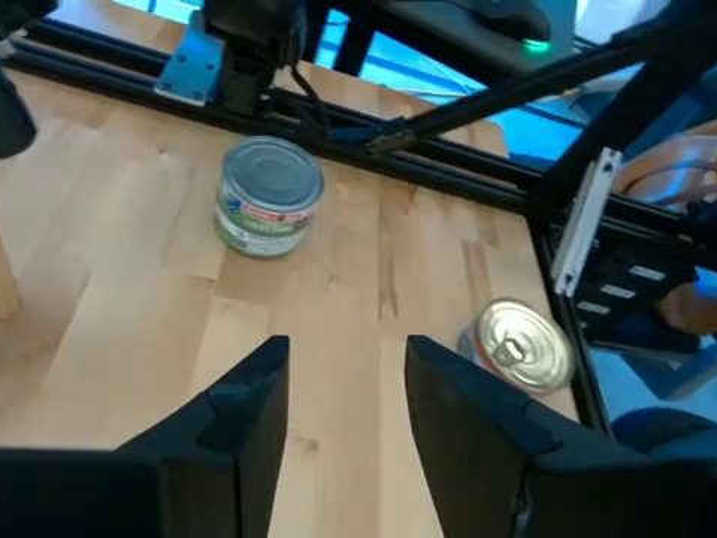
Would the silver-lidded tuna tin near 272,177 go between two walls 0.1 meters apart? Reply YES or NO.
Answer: YES
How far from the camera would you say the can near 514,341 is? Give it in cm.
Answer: approximately 37.7 centimeters
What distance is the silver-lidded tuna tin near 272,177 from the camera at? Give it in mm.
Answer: approximately 380 millimeters
